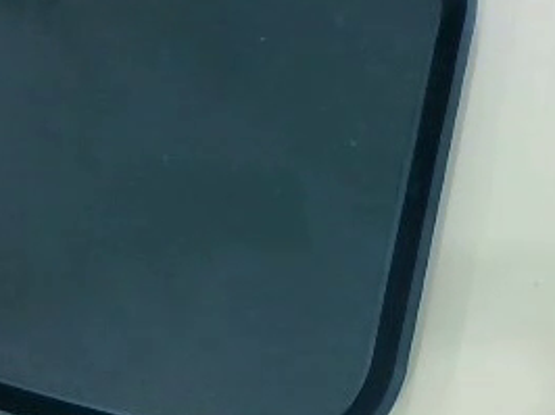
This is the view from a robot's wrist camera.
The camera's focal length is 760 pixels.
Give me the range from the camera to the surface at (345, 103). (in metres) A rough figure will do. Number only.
0.32
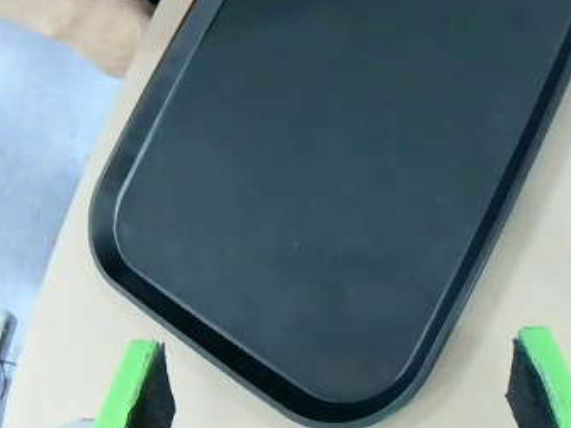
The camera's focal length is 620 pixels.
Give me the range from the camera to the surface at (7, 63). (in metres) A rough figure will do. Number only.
2.10
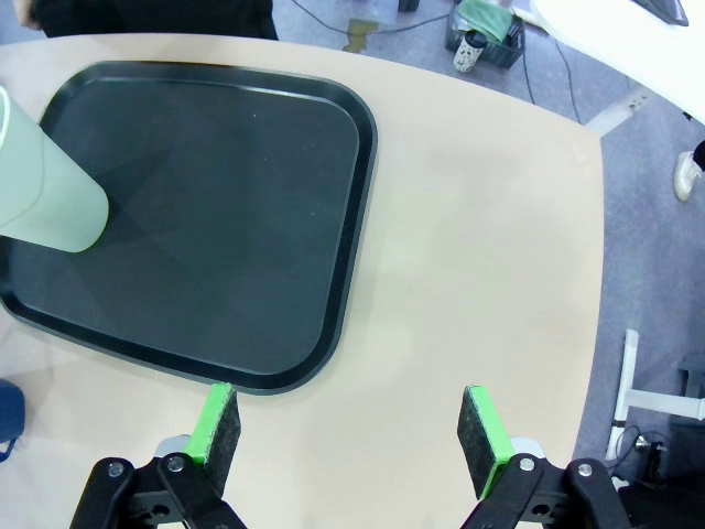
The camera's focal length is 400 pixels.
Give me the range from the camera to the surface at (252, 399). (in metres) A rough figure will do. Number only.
0.30
